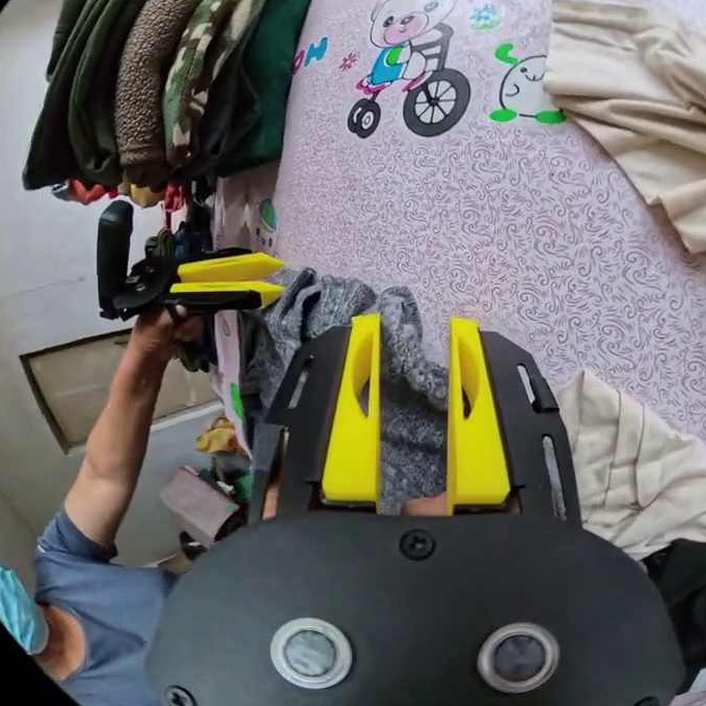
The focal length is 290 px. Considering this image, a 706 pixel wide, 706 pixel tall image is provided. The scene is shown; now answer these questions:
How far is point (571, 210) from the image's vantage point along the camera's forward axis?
12.6 centimetres

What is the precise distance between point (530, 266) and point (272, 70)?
1.463 ft

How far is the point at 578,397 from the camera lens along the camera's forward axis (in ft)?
0.485

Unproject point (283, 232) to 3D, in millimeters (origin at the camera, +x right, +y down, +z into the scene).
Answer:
(-104, -169, 398)

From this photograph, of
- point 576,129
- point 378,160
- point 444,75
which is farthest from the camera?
point 378,160

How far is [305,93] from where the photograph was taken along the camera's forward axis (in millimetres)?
302

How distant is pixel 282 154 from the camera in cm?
36.7

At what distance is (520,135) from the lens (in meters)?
0.134

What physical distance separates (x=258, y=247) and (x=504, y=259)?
0.434m

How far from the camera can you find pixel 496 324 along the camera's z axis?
18.6cm

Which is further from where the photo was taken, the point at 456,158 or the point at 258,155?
the point at 258,155

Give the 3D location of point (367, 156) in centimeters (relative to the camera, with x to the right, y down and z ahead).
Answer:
(0.6, -18.7, 24.3)

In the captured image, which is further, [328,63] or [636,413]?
[328,63]

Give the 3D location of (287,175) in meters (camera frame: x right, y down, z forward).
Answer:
(-0.103, -0.242, 0.366)

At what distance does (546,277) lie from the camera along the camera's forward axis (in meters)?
0.151

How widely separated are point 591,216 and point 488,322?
100 mm

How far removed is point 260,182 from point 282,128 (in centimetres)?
10.8

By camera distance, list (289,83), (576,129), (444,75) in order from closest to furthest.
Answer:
(576,129) → (444,75) → (289,83)

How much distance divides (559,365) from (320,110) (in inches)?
14.85

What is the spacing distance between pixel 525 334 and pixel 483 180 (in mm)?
112

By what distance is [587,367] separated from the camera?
0.468 ft

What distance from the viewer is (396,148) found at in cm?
21.4
